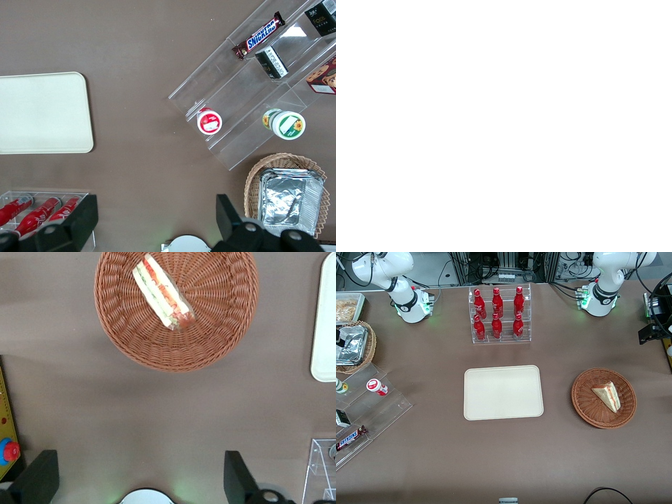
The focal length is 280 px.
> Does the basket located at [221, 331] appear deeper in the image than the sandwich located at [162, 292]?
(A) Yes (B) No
(A)
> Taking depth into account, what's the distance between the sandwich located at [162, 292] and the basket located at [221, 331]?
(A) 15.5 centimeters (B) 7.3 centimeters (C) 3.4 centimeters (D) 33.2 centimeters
(A)
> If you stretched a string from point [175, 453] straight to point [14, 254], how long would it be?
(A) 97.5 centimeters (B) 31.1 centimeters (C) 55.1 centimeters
(C)
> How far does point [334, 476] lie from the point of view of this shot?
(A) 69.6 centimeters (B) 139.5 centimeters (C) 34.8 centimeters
(A)
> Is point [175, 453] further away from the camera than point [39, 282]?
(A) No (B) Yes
(B)
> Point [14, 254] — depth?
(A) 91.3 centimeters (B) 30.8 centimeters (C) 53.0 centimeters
(C)
